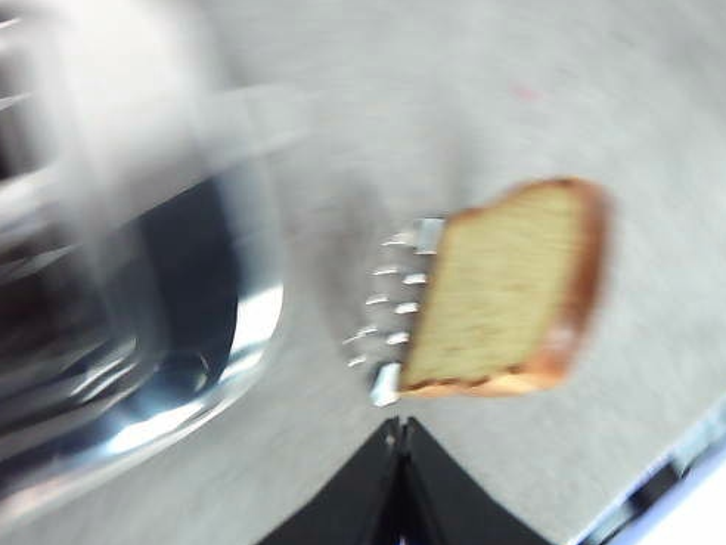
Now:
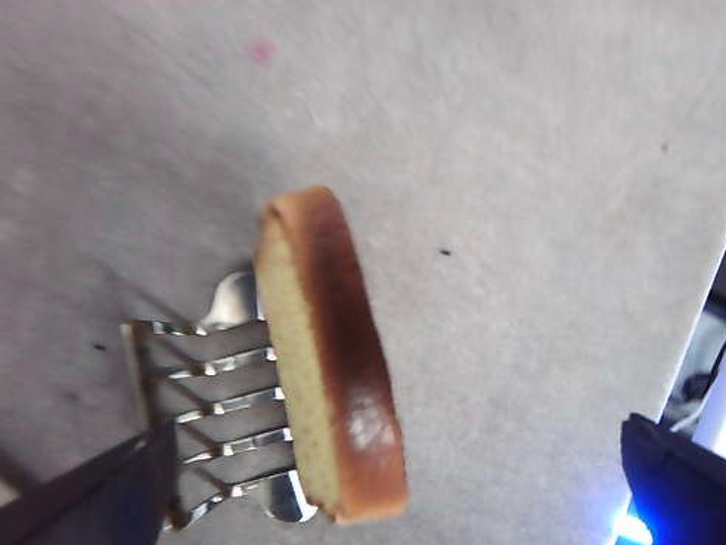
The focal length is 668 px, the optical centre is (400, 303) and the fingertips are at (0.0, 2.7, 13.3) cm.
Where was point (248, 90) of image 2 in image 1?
[502, 111]
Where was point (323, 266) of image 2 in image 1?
[598, 225]
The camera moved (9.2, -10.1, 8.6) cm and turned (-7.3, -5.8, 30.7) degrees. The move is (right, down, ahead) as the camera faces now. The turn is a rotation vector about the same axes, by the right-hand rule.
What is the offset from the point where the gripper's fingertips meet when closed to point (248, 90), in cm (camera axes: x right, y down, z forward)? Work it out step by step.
Same point in image 1: (502, 111)
Lens distortion: small
Without the rotation = (502, 111) rotated by (7.3, 5.8, -30.7) degrees = (432, -30)
Disparity in x = 432 - 248 = 184 px
Pixels from centre = 432 - 400 = 32 px
Depth = (focal length × move right - pixels from centre × move ahead) / disparity = (668 × 9.2 - 32 × 8.6) / 184 = (6145.6 - 275.2) / 184 = 5870.4 / 184 = 31.9 cm
Right of the camera = (x - centre x) × depth / focal length = (248 - 400) × 31.9 / 668 = -7.3 cm
Down from the camera = (y - centre y) × depth / focal length = (90 - 303) × 31.9 / 668 = -10.2 cm
Offset = (right, down, depth) - fingertips = (-7.3, -10.2, 31.9) - (0.0, 2.7, 13.3) = (-7.3, -12.9, 18.6) cm
Between the fingers? no
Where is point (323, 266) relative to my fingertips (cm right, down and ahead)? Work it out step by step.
Same point in image 1: (598, 225)
Lens distortion: small
Without the rotation = (598, 225) rotated by (7.3, 5.8, -30.7) degrees = (582, 21)
Disparity in x = 582 - 323 = 259 px
Pixels from centre = 582 - 400 = 182 px
Depth = (focal length × move right - pixels from centre × move ahead) / disparity = (668 × 9.2 - 182 × 8.6) / 259 = (6145.6 - 1565.2) / 259 = 4580.4 / 259 = 17.7 cm
Right of the camera = (x - centre x) × depth / focal length = (323 - 400) × 17.7 / 668 = -2.0 cm
Down from the camera = (y - centre y) × depth / focal length = (266 - 303) × 17.7 / 668 = -1.0 cm
Offset = (right, down, depth) - fingertips = (-2.0, -1.0, 17.7) - (0.0, 2.7, 13.3) = (-2.0, -3.7, 4.4) cm
Between the fingers? no
